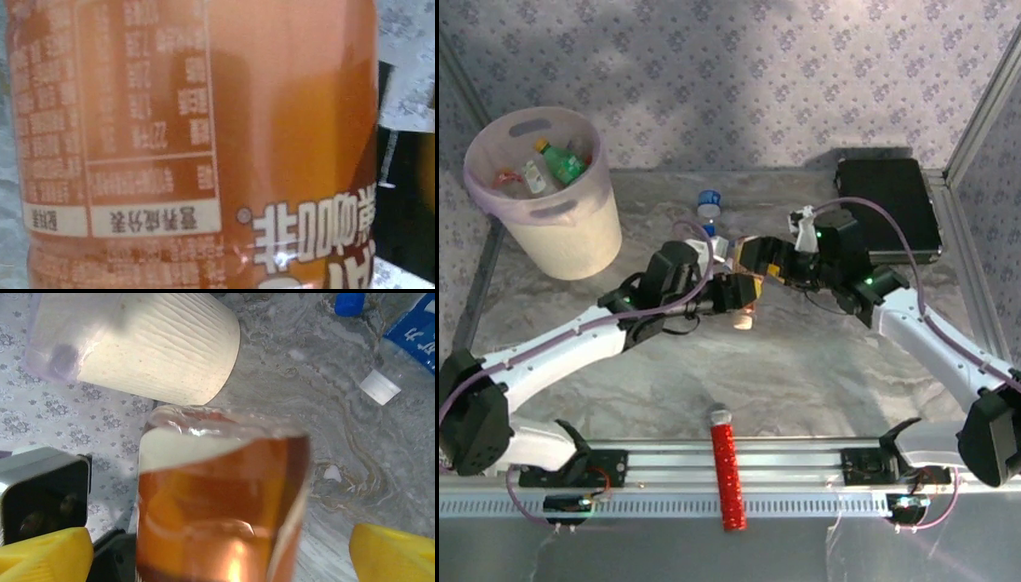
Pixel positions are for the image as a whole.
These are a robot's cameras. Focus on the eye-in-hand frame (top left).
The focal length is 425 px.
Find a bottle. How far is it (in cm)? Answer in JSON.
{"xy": [191, 198], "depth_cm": 4.5}
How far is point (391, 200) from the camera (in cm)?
14.7
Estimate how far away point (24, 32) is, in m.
0.053
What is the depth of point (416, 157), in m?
0.138
